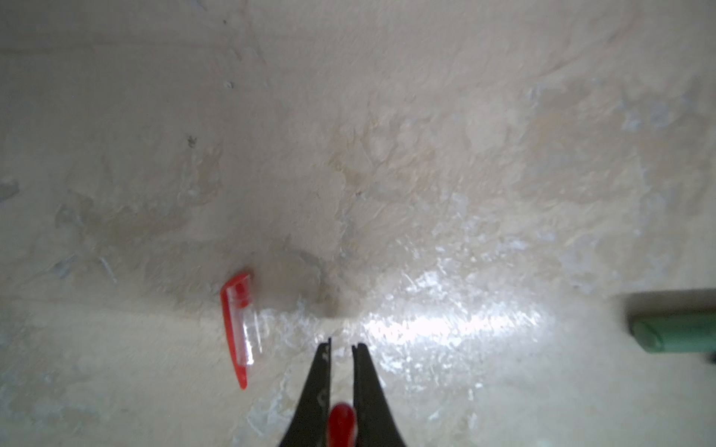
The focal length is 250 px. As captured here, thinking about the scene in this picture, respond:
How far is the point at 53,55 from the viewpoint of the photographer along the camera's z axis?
3.50 inches

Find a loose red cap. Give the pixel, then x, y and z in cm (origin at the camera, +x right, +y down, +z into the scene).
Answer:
[238, 321], at (-4.3, 4.1, 10.3)

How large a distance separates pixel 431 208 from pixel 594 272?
0.07 m

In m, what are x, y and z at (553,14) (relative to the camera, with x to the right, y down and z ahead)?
(0.072, -0.064, 0.085)

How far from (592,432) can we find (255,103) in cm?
20.7

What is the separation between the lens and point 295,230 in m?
0.10

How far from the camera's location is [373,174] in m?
0.10

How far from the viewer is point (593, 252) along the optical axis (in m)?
0.10

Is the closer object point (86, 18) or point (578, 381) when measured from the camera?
point (86, 18)

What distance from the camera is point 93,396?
0.394ft

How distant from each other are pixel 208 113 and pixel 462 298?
123 millimetres

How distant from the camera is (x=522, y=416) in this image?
4.72 inches

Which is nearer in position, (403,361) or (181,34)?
(181,34)

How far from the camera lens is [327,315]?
10.9 centimetres

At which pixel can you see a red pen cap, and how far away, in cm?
(341, 422), 5.9 cm

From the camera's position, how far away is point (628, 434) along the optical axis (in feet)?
0.40

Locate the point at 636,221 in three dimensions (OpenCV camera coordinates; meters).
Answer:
(0.116, 0.002, 0.100)

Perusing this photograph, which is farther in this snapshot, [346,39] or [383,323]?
[383,323]

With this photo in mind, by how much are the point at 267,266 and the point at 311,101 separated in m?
0.06
